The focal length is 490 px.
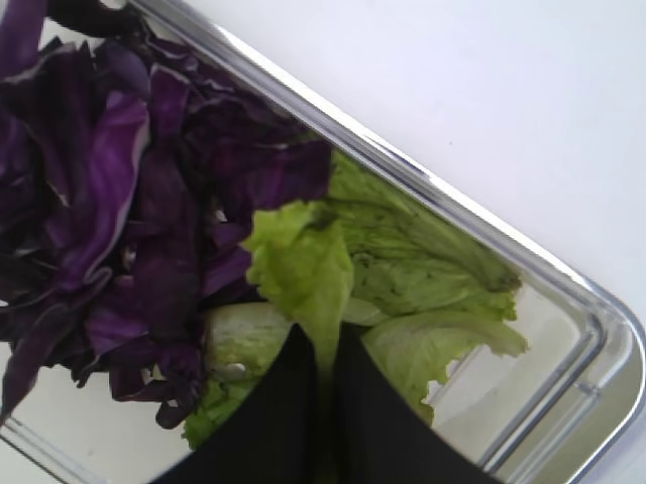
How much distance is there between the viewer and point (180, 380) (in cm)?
16.3

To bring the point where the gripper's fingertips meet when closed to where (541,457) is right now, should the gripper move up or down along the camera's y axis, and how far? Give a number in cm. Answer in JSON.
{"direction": "down", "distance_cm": 4.8}

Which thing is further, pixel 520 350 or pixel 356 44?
pixel 356 44

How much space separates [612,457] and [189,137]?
18.8 cm

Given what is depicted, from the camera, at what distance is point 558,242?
173 millimetres

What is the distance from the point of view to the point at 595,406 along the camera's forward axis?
0.554 feet

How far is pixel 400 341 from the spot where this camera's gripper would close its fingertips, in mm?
48

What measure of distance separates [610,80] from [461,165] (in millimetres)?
54

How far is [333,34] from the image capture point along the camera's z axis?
172 millimetres

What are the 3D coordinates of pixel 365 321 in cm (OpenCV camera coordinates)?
(1.3, 3.1, 16.3)

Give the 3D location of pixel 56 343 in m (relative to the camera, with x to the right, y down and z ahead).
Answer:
(-0.085, 0.037, 0.157)

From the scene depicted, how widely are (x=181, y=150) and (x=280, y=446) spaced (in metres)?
0.116

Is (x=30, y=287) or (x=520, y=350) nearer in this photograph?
(x=520, y=350)

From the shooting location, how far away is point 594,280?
17.2cm

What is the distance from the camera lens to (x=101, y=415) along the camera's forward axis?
0.206 meters

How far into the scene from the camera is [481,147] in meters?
0.172

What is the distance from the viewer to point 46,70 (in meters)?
0.141

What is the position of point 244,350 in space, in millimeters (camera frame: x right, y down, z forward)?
(-28, 43, 170)

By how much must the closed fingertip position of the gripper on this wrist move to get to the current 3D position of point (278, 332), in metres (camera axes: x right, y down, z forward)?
(-0.016, 0.003, 0.046)

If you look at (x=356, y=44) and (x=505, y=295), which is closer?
(x=505, y=295)

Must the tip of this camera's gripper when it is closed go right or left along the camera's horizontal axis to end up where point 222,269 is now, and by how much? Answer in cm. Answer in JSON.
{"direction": "left", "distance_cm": 3.2}

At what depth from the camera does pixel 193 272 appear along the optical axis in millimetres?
152

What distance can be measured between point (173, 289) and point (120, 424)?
9.0cm

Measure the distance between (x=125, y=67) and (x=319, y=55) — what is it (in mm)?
66

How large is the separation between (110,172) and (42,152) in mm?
25
